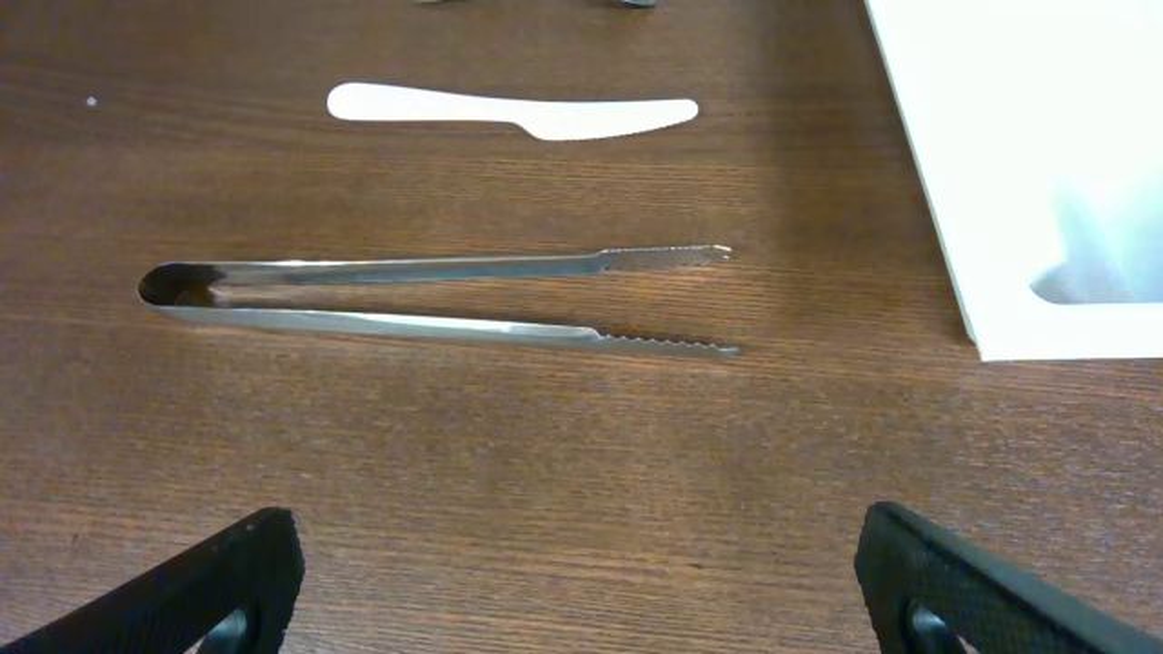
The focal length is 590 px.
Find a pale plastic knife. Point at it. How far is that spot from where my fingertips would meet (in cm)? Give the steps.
Where the fingertips would meet: pixel (578, 537), depth ≈ 9.5 cm
Pale plastic knife: pixel (558, 120), depth ≈ 26.7 cm
Ahead = object depth − fingertip depth = 26.7 − 9.5 = 17.2 cm
Right of the fingertips ≈ -1.1 cm
Down from the fingertips ≈ -12.8 cm
Total distance = √(ahead² + right² + down²) = √(17.2² + (-1.1)² + (-12.8)²) = 21.5 cm
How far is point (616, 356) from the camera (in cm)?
21.2
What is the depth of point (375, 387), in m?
0.217
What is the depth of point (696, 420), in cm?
19.9
